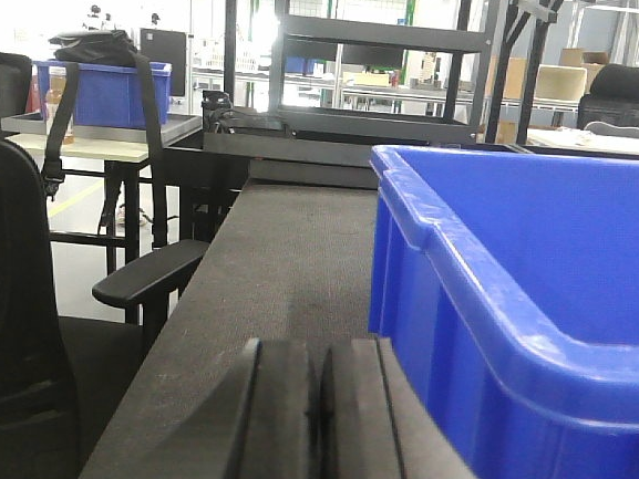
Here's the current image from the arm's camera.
The belt seen at <289, 252> appears at a camera distance of 28.2 inches.
In camera coordinates, the black office chair seen at <14, 305> has a depth of 29.8 inches.
From the viewpoint of this photo, the point at <10, 240> is 29.1 inches away.
The camera is separated from the point at <213, 145> by 39.9 inches.
The belt seen at <289, 252> lies at a distance from the point at <471, 352> of about 20.4 inches.
In the comparison between the point at <471, 352> and the point at <526, 178>, the closer to the camera is the point at <471, 352>.
Looking through the camera, the point at <125, 127> is about 59.1 inches away.
